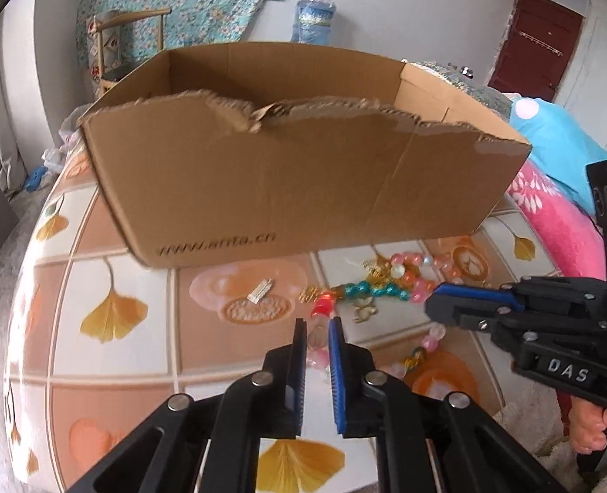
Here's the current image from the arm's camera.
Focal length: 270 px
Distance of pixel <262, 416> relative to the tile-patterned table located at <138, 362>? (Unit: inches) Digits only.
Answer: 4.0
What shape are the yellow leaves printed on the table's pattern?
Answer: They are fan-shaped, like ginkgo leaves.
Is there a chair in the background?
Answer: Yes, there is.
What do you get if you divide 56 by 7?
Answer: It's 8.
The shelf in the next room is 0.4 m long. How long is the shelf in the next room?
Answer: The shelf in the next room is 0.4 m long.
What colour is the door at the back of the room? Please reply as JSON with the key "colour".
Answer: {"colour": "dark red"}
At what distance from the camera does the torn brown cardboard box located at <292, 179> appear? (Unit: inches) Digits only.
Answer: 5.3
